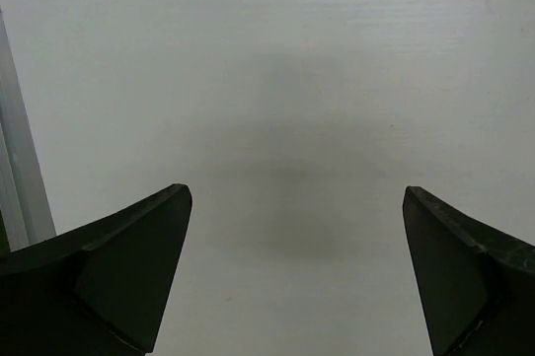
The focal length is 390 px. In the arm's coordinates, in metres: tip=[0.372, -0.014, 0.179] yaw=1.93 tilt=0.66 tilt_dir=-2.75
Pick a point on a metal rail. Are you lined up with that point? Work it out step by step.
Metal rail: pixel (20, 167)
Where the gripper would land if lowered straight down: (308, 124)
Gap right in the image ≈ -0.259 m
Gap up in the image ≈ -0.042 m
Image right, in the arm's axes = (cos(yaw), sin(yaw)) = (cos(1.93), sin(1.93)) = (-0.352, 0.936)
Image up, in the arm's axes = (-sin(yaw), cos(yaw)) = (-0.936, -0.352)
Move = gap right · image right + gap up · image up = -0.259 · (-0.352, 0.936) + (-0.042) · (-0.936, -0.352) = (0.130, -0.228) m
Target = tip + move = (0.372, -0.014) + (0.130, -0.228) = (0.502, -0.242) m
Length of the move = √(0.130² + (-0.228)²) = 0.262 m
Lined up (within 0.02 m)? 0.262 ≥ 0.02, so no
